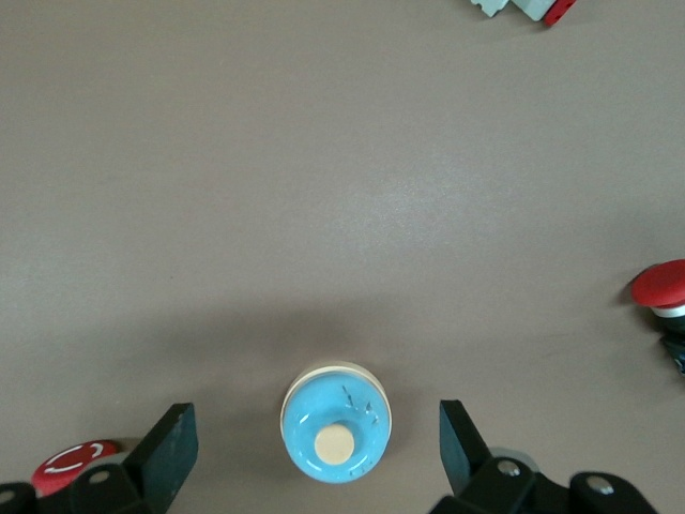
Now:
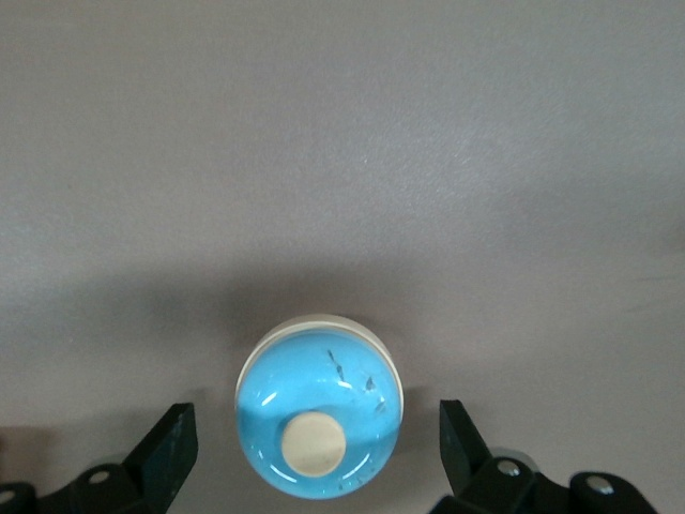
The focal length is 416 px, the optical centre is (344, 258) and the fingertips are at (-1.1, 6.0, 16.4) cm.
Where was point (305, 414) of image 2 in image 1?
[329, 426]
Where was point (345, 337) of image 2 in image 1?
[351, 376]
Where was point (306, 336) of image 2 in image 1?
[327, 377]
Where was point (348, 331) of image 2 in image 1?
[353, 372]
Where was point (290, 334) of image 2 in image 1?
[316, 375]
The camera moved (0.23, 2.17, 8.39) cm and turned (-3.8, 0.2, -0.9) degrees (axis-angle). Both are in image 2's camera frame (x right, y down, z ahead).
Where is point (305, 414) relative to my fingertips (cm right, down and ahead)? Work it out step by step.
In image 1: (329, 426)
Lens distortion: small, but the shift is too small to rely on once the turn is undone
Depth by eye ~ 12.9 cm
Right of the camera = (x - centre x) * depth / focal length = (305 - 344) * 12.9 / 416 = -1.2 cm
Down from the camera = (y - centre y) * depth / focal length = (414 - 258) * 12.9 / 416 = 4.8 cm
From the fingertips = (right, down, depth) - fingertips = (-1.2, 4.8, 12.9) - (-1.1, 6.0, 16.4) = (-0.1, -1.2, -3.5) cm
Between the fingers? maybe
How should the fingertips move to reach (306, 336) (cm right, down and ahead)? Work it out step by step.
In image 1: (327, 377)
Lens distortion: small
Without the rotation = (327, 377) rotated by (3.8, -0.2, 0.9) degrees = (324, 347)
Parallax in x = 324 - 306 = 18 px
Pixels from centre = 324 - 344 = -20 px
Depth = (focal length * move right - pixels from centre * move ahead) / parallax = (416 * 0.23 - (-20) * 8.39) / 18 = (95.68 - (-167.8)) / 18 = 263.48 / 18 = 14.6 cm
Right of the camera = (x - centre x) * depth / focal length = (306 - 344) * 14.6 / 416 = -1.3 cm
Down from the camera = (y - centre y) * depth / focal length = (336 - 258) * 14.6 / 416 = 2.7 cm
From the fingertips = (right, down, depth) - fingertips = (-1.3, 2.7, 14.6) - (-1.1, 6.0, 16.4) = (-0.2, -3.3, -1.8) cm
Between the fingers? no
